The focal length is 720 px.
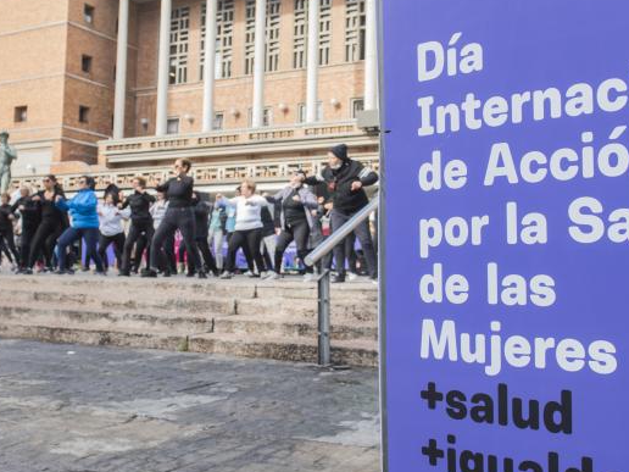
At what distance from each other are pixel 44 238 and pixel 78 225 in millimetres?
875

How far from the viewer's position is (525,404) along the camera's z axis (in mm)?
1717

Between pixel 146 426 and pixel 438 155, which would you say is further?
pixel 146 426

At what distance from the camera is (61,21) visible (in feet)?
128

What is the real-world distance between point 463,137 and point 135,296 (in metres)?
7.37

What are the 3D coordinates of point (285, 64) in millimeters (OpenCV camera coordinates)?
(-1545, -9258, 38401)

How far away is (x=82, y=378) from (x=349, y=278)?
4.86m

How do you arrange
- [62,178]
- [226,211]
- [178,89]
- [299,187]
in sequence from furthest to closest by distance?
[178,89] > [62,178] > [226,211] > [299,187]

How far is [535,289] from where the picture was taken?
5.60 feet

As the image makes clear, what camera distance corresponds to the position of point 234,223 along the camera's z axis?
39.0 feet

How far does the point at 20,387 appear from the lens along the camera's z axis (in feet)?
16.6

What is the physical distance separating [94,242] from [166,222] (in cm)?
230

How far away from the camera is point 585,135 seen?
164cm

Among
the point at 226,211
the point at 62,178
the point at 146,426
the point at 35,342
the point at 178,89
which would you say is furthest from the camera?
the point at 178,89

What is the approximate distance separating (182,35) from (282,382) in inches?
1559

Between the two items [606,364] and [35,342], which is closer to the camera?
[606,364]

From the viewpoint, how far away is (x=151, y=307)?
8356 millimetres

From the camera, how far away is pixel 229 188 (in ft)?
93.1

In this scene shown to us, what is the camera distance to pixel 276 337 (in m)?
6.80

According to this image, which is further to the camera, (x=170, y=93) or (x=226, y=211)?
(x=170, y=93)

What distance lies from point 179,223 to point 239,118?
29733 mm

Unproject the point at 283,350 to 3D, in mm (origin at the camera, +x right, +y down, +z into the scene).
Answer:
(-272, 996, 6351)

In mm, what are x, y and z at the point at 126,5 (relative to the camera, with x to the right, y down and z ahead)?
(-10748, -13141, 40421)
